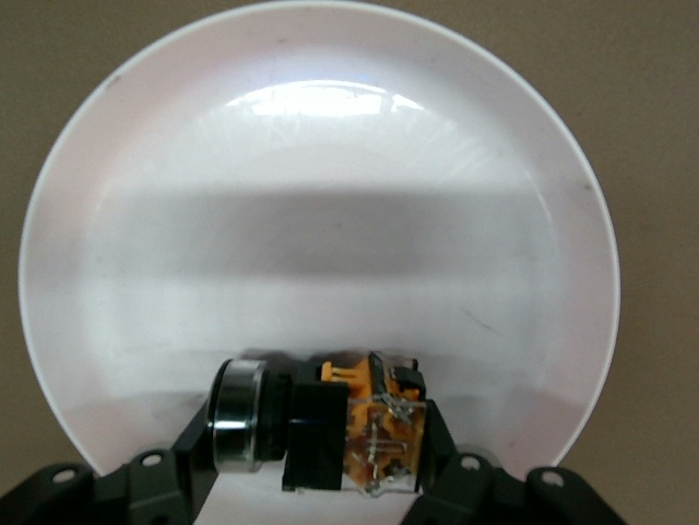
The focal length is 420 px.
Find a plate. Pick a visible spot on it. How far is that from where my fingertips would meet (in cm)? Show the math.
Where the fingertips would meet: pixel (324, 418), depth: about 16.4 cm
Plate: pixel (301, 179), depth: about 13.8 cm
Ahead = object depth - fingertip depth = 13.8 - 16.4 = -2.6 cm
Right of the fingertips: about -0.6 cm
Down from the fingertips: about -8.7 cm
Distance = sqrt(ahead^2 + right^2 + down^2) = sqrt((-2.6)^2 + (-0.6)^2 + (-8.7)^2) = 9.1 cm
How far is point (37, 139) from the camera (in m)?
0.14
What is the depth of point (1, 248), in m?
0.15
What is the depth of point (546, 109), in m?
0.12
